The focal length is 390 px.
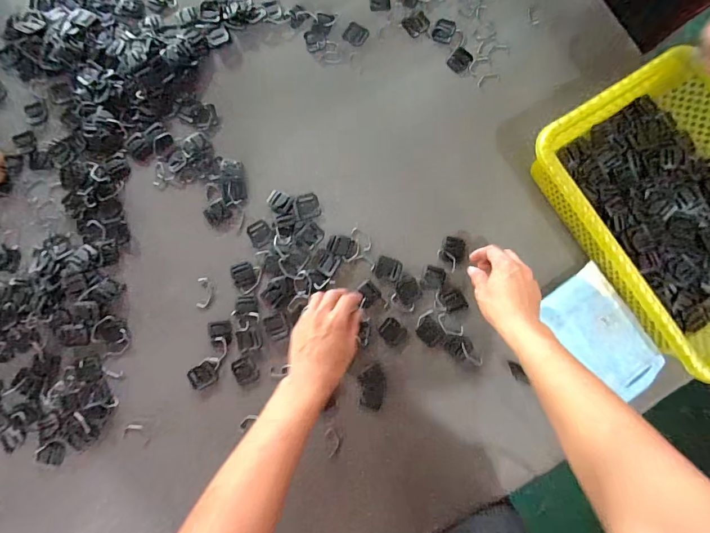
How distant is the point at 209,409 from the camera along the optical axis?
1.682 ft

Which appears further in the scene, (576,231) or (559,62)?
(559,62)

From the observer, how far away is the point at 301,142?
564 mm

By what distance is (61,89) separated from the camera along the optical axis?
568 mm

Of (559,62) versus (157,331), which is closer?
(157,331)

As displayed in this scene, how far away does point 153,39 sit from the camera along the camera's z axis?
0.571 meters

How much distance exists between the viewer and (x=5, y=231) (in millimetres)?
543

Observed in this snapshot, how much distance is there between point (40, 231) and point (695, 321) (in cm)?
89.7

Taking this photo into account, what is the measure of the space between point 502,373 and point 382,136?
0.375 metres

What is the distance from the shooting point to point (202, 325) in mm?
525

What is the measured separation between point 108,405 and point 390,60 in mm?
623

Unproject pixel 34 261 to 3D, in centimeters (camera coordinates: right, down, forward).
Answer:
(-43.8, -0.7, 52.8)

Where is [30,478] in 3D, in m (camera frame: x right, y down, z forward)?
(-0.417, 0.272, 0.497)

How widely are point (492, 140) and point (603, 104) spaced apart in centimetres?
13.7

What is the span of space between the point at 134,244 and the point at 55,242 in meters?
0.104

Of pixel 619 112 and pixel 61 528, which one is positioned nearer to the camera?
pixel 61 528

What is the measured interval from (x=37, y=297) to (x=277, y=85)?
1.450 feet

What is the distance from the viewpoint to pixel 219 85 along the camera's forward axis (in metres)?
0.569

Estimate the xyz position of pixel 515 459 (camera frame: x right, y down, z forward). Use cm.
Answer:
(21.1, 25.4, 50.9)

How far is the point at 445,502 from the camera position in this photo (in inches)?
19.96

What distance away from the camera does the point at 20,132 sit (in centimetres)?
56.3
